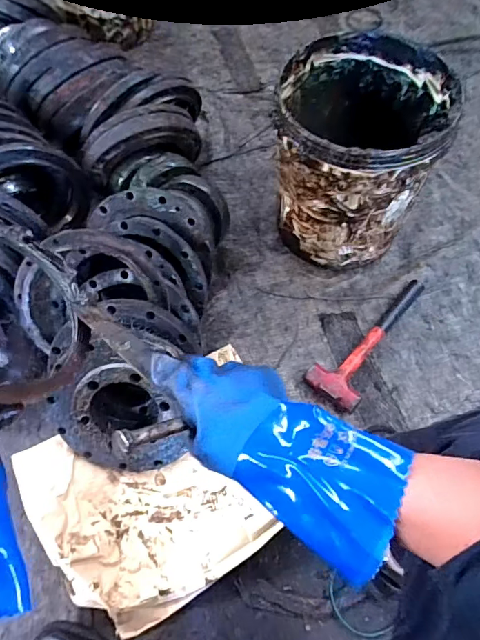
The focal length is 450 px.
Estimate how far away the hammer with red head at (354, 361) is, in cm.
87.3
